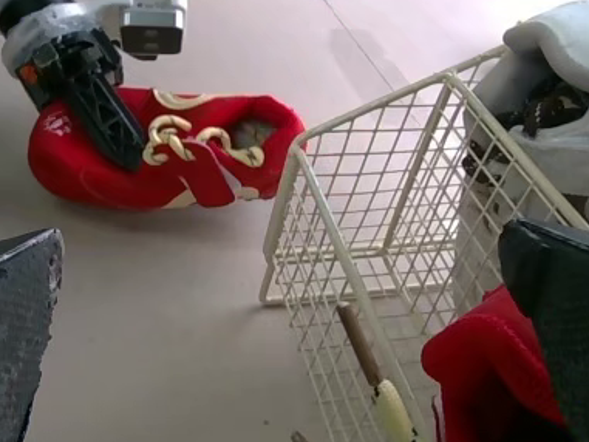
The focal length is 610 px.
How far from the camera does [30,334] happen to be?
0.083m

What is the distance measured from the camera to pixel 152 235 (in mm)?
350

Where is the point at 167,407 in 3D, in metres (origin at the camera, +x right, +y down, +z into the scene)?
(-0.059, 0.086, 0.280)

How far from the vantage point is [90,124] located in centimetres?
32.8

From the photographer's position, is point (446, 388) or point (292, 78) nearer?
point (446, 388)

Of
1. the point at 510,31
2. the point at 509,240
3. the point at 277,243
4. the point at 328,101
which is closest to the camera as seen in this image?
the point at 509,240

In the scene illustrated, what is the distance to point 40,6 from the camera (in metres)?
0.342

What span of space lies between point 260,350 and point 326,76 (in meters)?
0.280

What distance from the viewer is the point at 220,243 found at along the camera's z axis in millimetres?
357

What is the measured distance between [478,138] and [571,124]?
1.44 inches

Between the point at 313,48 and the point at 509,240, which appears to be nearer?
the point at 509,240

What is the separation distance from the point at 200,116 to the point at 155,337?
0.129m

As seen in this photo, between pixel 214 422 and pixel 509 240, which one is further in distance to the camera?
pixel 214 422

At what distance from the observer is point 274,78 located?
497 millimetres

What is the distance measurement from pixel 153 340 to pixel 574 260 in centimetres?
24.8

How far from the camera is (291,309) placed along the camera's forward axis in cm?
33.4

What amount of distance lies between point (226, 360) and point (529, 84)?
7.34 inches

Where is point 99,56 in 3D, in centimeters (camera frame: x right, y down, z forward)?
(-11.4, -9.6, 33.9)

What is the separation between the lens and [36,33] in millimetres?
332

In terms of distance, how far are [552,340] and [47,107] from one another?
316mm

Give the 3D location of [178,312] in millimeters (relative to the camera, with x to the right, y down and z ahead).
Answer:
(-61, 48, 317)

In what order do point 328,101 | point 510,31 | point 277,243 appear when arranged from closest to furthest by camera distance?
point 510,31 → point 277,243 → point 328,101

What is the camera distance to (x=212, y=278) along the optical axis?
0.337 metres
